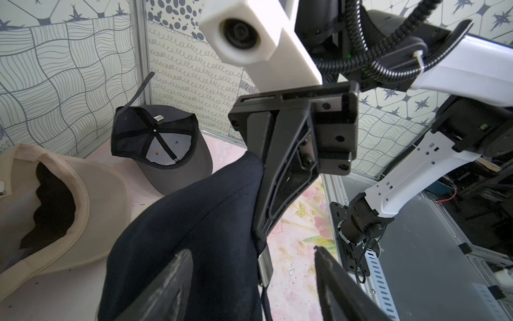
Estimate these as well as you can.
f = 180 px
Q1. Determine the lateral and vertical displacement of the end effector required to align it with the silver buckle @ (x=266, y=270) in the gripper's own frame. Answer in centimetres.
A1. 0.9 right and 2.7 down

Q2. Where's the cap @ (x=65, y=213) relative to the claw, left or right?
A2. left

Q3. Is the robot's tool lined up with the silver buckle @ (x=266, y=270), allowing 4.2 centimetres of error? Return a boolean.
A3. True

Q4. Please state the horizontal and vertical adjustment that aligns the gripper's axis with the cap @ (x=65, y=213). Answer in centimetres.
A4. 35.3 left and 15.4 down

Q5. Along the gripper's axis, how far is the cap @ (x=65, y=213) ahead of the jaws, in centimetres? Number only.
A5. 19.4

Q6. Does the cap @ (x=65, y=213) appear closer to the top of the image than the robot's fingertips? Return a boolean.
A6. True

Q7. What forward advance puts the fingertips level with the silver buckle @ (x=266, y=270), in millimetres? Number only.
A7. 11

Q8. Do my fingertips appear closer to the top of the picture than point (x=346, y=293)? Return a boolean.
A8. True

